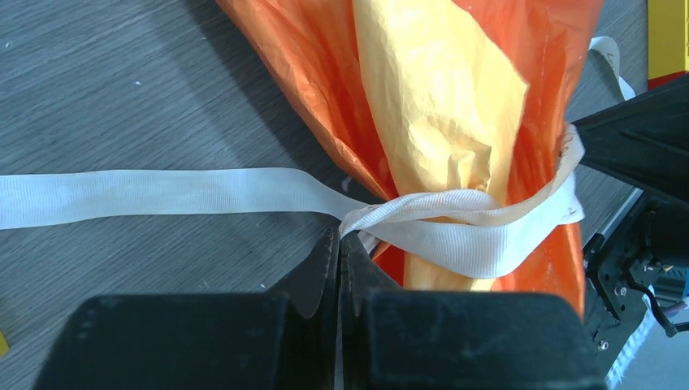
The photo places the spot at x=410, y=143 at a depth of 0.142 meters.
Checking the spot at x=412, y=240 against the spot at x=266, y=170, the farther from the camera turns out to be the spot at x=266, y=170.
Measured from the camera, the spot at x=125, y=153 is 0.183 meters away.
